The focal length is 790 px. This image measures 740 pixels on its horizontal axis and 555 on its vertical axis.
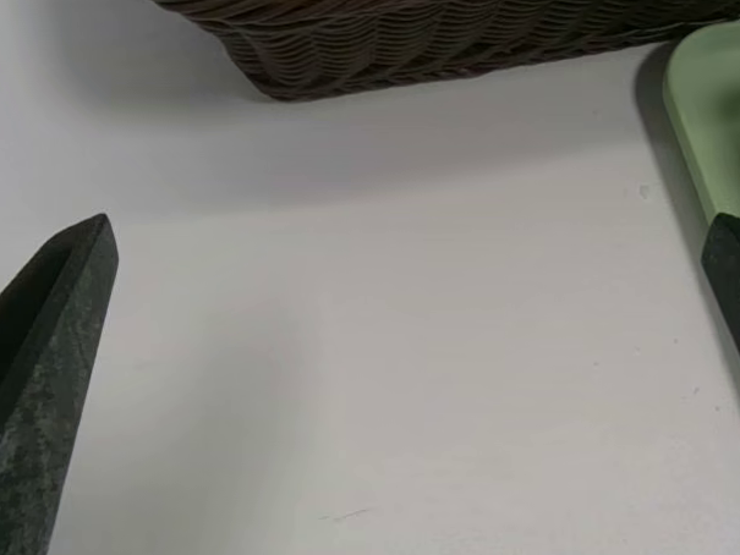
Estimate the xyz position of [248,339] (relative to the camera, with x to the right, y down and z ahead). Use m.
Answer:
(-0.044, 0.022, 0.286)

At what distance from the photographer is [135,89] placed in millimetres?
328

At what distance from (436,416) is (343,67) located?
0.13 meters

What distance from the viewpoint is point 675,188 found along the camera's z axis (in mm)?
317

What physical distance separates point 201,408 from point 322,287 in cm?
6.2

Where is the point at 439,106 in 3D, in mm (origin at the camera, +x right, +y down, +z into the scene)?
(29, -71, 329)

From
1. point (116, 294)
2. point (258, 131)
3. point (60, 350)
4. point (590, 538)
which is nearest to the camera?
point (60, 350)

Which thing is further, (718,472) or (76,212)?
(76,212)

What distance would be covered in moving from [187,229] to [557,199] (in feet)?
0.47

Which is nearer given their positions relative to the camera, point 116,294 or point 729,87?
point 116,294

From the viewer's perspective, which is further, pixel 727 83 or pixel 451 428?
pixel 727 83

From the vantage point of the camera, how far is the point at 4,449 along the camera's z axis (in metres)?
0.08

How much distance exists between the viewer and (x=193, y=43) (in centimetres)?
33.9

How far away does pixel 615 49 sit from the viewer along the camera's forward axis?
341mm

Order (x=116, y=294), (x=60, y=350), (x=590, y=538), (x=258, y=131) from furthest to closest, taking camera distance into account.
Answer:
(x=258, y=131), (x=116, y=294), (x=590, y=538), (x=60, y=350)

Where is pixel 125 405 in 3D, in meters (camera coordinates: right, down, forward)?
(-0.086, 0.045, 0.275)

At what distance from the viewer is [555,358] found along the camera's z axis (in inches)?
11.31

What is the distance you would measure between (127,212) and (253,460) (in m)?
0.11

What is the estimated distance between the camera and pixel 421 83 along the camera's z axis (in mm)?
333

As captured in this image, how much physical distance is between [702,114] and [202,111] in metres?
0.21

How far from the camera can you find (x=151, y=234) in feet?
0.99

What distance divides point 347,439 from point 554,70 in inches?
7.12

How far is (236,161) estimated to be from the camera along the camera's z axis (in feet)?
1.04
